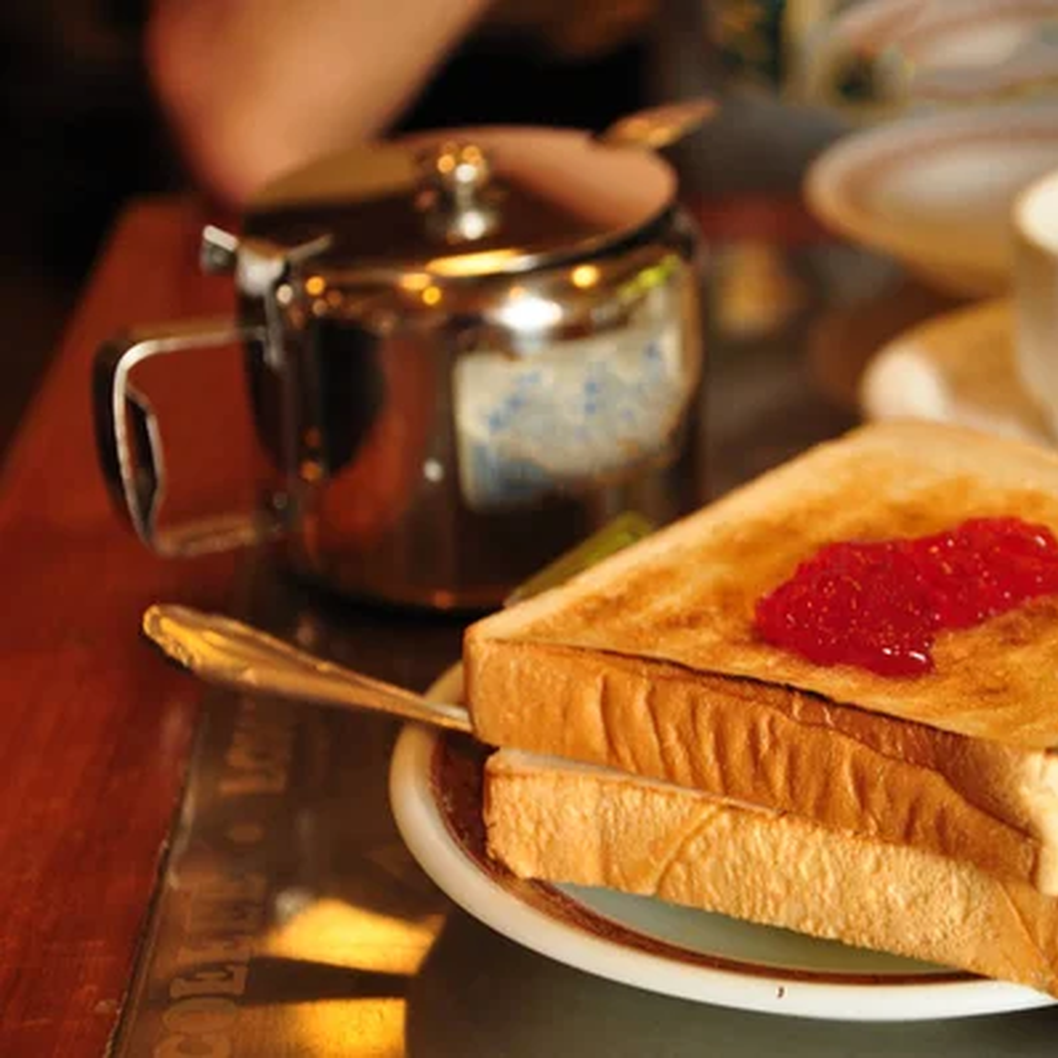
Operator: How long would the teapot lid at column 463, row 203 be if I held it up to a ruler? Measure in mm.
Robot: 85 mm
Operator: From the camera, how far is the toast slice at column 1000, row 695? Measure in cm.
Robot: 49.0 cm
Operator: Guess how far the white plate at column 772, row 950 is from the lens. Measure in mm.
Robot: 493 mm
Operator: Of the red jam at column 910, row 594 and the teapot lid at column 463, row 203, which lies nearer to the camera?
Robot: the red jam
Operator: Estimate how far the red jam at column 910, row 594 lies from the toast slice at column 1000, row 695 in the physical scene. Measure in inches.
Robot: 1.3 in
